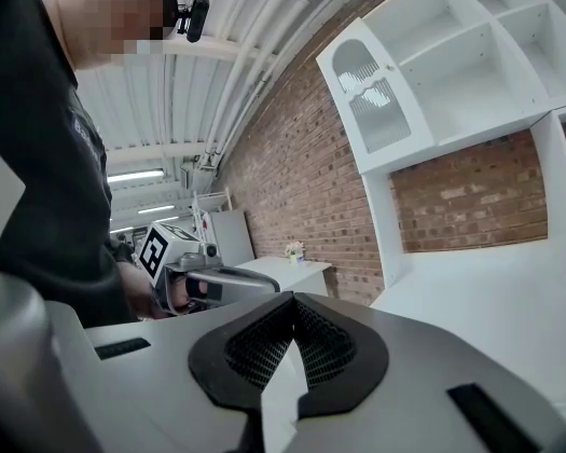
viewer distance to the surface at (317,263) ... 4 ft
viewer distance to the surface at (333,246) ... 4 ft
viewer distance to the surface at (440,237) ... 2 ft
